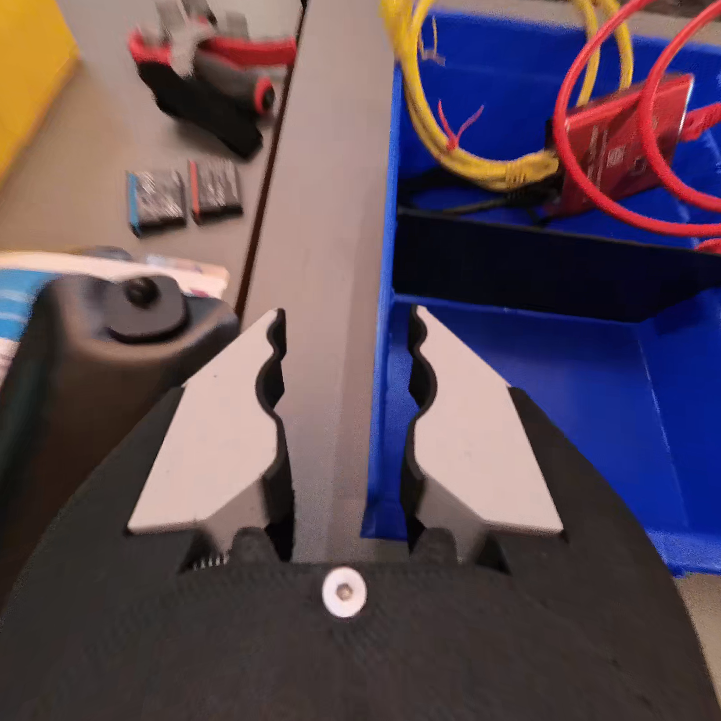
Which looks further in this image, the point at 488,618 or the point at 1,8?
the point at 1,8

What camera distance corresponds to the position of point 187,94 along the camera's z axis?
283mm

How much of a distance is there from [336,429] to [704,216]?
0.864 feet

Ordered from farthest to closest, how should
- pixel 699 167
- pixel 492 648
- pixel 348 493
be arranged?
pixel 699 167 → pixel 348 493 → pixel 492 648

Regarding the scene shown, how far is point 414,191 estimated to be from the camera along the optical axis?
0.924 feet

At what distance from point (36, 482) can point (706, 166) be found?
0.417 metres

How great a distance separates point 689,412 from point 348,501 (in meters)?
0.210

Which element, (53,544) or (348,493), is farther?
(348,493)

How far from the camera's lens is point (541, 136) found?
270 mm

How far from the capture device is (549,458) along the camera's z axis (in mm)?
76

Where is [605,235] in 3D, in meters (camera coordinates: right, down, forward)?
(0.187, -0.097, 0.276)

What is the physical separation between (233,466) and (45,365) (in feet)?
0.580

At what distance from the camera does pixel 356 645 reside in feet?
0.150

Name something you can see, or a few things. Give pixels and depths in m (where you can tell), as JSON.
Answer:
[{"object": "black divider", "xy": [564, 272], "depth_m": 0.211}, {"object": "thin black cable", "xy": [482, 207]}, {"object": "red switch box", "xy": [609, 153], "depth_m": 0.204}, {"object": "blue bin", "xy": [381, 404]}, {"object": "coiled yellow ethernet cord", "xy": [495, 171]}]

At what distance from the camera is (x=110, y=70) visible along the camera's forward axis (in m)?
0.333

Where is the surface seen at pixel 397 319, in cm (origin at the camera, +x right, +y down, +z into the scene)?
(2.4, -2.9, 24.2)

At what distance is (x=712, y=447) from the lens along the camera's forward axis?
20.8cm

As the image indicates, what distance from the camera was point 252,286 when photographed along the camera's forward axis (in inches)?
9.73
